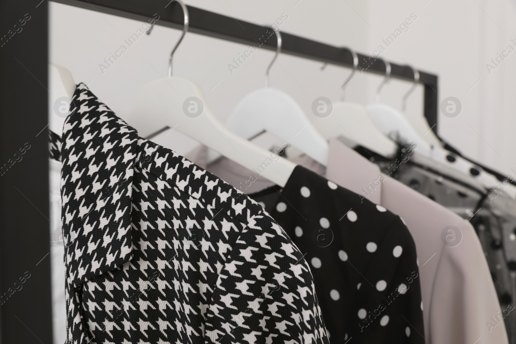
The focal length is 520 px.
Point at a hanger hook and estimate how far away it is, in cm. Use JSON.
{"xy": [275, 55], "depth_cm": 62.8}
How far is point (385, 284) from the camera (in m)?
0.49
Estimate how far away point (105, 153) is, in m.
0.44
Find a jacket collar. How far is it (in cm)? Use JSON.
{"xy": [96, 187], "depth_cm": 43.7}
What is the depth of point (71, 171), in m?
0.44
